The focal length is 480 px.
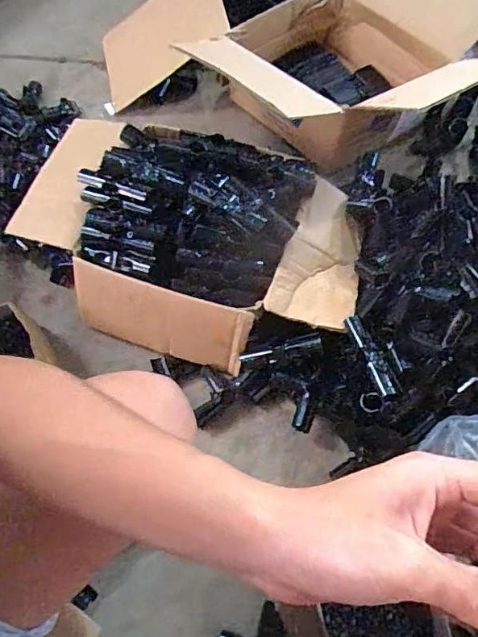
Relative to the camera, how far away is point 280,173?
774mm

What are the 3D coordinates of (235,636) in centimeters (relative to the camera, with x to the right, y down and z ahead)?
(-0.5, 43.8, 66.3)

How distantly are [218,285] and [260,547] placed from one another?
1.700 ft

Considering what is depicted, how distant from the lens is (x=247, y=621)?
67.2 centimetres

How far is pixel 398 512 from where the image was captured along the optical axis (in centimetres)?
23.3

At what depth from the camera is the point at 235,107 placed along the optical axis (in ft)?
3.336

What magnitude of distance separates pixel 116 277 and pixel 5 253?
307 millimetres

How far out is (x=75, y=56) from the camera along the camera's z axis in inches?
44.99

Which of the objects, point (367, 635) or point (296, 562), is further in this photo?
point (367, 635)

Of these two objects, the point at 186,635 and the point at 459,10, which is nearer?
the point at 186,635

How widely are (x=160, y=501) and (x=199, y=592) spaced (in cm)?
52.9

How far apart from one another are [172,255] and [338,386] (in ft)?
1.066

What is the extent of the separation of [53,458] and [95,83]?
44.87 inches

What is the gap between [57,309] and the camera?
2.876 feet

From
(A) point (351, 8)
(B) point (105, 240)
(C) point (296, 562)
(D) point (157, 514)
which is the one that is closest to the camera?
(C) point (296, 562)

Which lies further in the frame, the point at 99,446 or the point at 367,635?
the point at 367,635

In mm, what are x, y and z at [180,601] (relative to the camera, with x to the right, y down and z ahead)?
(-85, 408, 692)

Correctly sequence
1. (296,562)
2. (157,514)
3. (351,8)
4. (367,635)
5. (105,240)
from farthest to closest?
1. (351,8)
2. (105,240)
3. (367,635)
4. (157,514)
5. (296,562)

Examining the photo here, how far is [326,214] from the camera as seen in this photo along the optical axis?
0.786 metres

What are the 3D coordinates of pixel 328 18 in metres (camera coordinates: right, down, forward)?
(0.194, -0.650, 1.038)

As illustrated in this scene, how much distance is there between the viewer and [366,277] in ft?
2.492

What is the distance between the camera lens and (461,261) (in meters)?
0.695
